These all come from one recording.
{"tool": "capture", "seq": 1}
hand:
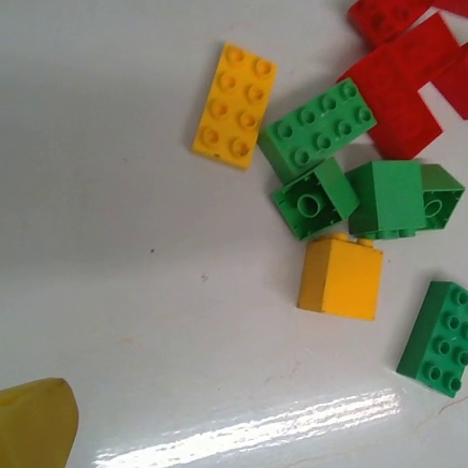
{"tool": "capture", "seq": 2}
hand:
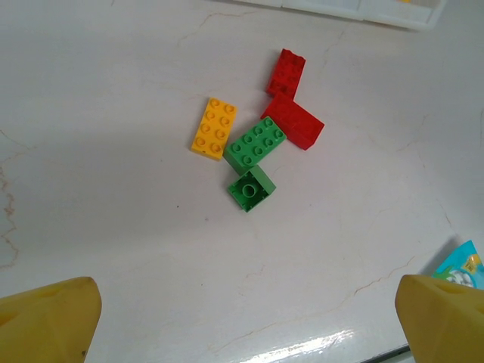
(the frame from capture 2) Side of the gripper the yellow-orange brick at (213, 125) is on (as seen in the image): left
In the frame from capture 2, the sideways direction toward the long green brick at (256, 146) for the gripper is right.
